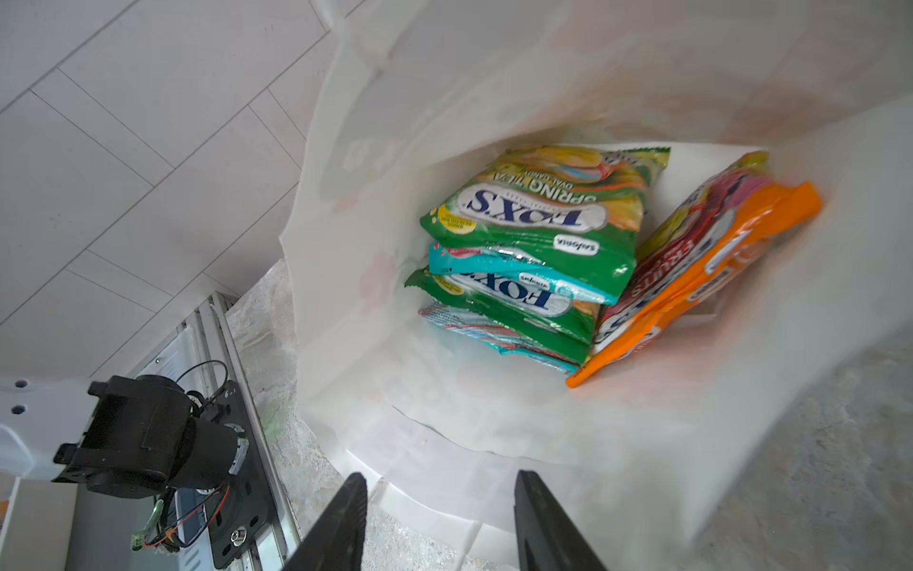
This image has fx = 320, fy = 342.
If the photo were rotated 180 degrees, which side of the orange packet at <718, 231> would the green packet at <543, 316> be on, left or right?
Right.

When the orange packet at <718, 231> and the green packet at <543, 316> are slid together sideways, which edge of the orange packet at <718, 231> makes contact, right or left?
Left.

